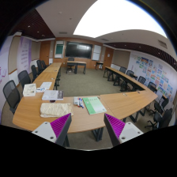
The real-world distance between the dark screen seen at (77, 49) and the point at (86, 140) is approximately 5.99 metres.
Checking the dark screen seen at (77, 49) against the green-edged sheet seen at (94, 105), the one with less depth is the green-edged sheet.
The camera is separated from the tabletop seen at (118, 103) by 0.92 metres.
